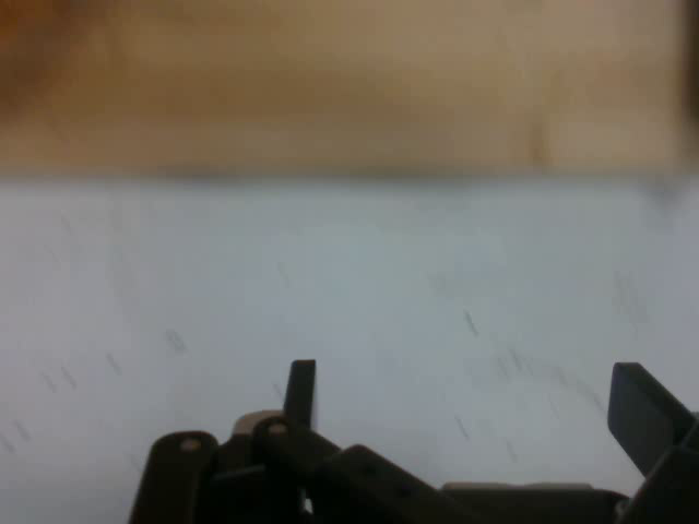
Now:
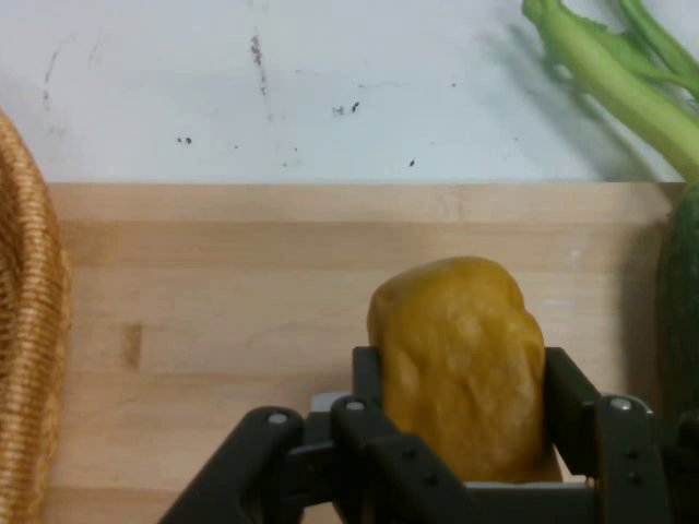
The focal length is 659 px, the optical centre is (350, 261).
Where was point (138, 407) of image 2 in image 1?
out of view
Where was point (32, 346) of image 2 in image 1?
out of view
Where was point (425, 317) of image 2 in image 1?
out of view
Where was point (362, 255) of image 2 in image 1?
out of view
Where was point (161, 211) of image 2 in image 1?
out of view
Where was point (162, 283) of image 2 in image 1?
out of view
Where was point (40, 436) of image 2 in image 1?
out of view
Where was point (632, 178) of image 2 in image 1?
out of view
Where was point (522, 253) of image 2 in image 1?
out of view
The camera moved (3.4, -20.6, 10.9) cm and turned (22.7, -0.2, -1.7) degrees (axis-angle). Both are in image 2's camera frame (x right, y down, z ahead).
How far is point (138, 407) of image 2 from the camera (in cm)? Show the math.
Same point in image 1: out of view, so can't triangulate
Depth ≈ 28.4 cm
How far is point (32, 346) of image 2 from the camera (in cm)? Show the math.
Same point in image 1: out of view, so can't triangulate
Depth ≈ 21.8 cm
